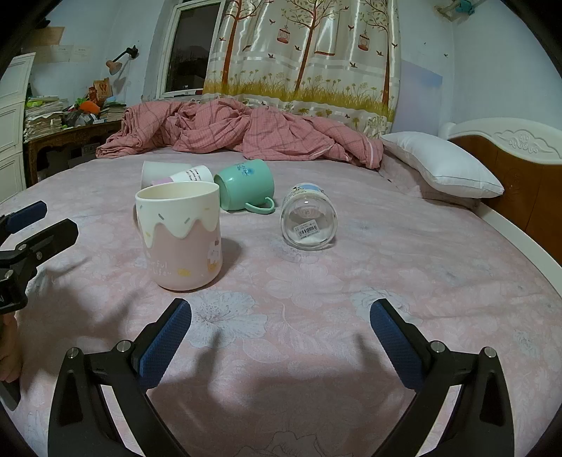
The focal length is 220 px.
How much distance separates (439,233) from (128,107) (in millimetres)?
1426

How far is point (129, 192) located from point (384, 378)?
0.57 meters

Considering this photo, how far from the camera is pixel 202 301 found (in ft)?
0.60

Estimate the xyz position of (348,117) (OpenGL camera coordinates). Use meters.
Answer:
(0.387, 0.702, -1.082)

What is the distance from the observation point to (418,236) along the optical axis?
15.42 inches

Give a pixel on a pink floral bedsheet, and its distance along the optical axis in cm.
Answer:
(316, 281), 23.7 cm

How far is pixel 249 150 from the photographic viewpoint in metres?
0.94

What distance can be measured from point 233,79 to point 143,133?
0.65 metres

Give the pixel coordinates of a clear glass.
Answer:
[309, 221]

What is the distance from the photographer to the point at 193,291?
0.19 meters

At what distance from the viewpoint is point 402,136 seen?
868 mm

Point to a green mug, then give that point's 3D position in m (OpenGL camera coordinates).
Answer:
(244,185), at (-0.065, 0.092, -0.367)

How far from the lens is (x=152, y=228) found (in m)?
0.16

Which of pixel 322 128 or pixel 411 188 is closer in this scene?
pixel 411 188

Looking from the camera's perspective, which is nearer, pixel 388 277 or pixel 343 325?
pixel 343 325

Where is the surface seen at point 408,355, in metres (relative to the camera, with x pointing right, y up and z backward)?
(0.049, -0.045, -0.064)

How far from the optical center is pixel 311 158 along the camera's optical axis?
3.224 ft

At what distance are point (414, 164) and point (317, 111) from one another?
67.0 centimetres

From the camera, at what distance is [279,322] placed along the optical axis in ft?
0.57

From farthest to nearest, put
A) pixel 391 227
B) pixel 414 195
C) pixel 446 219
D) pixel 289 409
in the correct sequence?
pixel 414 195
pixel 446 219
pixel 391 227
pixel 289 409
